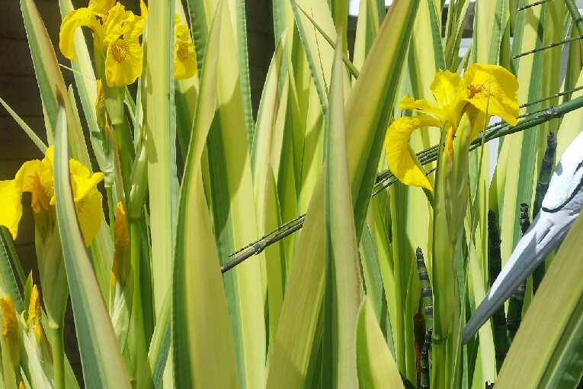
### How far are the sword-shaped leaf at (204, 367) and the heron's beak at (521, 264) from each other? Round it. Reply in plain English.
Around 23 centimeters, point to point.

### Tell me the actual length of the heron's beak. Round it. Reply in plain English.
About 12 centimeters.

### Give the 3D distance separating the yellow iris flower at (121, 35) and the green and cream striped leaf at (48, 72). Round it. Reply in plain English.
They're about 15 centimeters apart.

